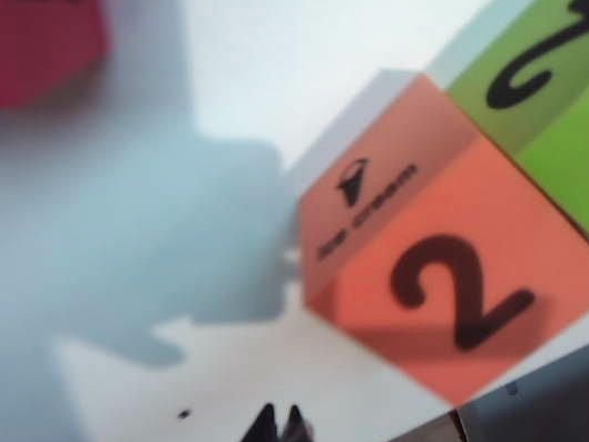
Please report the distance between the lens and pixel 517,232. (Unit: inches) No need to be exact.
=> Around 4 in.
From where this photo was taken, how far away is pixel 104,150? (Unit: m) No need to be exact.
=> Around 0.14 m.
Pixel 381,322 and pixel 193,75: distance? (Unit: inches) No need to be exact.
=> Around 3 in.
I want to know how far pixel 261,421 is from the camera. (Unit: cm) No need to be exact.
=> Around 9 cm.
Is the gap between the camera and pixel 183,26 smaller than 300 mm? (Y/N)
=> Y.
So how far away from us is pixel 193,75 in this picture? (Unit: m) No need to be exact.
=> Around 0.13 m.
